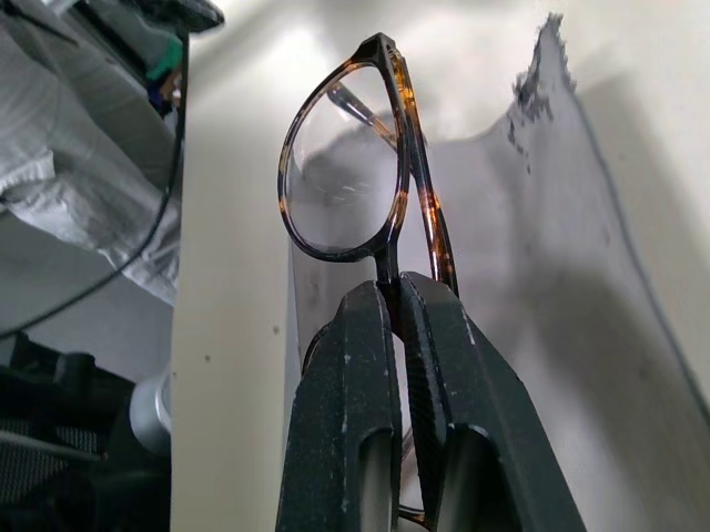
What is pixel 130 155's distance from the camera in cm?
86.6

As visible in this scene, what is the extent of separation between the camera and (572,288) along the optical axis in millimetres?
140

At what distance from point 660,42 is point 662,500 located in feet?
0.52

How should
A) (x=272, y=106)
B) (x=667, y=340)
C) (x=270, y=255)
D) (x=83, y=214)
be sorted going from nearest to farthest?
(x=667, y=340), (x=270, y=255), (x=272, y=106), (x=83, y=214)

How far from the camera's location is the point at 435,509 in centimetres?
6.4

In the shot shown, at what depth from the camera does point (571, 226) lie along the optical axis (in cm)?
15.0

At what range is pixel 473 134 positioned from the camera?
18.8cm

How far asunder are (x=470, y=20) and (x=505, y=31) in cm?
2.5

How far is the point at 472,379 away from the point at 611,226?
10.9cm

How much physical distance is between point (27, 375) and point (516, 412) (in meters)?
0.52

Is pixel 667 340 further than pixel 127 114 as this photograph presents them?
No

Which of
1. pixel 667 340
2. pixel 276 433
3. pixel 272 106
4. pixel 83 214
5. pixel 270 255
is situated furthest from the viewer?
pixel 83 214

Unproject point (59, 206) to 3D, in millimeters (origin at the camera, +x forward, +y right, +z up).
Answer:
(707, -481, 90)

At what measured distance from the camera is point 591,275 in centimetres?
13.9

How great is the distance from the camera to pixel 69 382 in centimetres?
46.4

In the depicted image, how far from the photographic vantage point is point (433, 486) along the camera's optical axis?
0.06m

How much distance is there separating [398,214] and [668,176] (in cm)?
10.1

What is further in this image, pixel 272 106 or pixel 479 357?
pixel 272 106

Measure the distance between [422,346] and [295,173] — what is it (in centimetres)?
9.5

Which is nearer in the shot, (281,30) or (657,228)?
(657,228)

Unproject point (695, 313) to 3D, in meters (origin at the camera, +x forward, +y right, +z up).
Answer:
(0.121, 0.096, -0.015)

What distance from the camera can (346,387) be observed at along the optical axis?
63 mm

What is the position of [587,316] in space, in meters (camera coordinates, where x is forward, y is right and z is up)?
(0.135, 0.073, -0.017)
